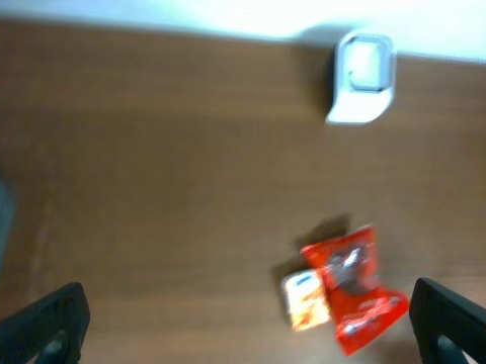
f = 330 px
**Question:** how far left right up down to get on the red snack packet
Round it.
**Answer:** Shift 16cm right and 28cm down.

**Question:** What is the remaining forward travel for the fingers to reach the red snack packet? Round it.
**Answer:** Around 26cm to go.

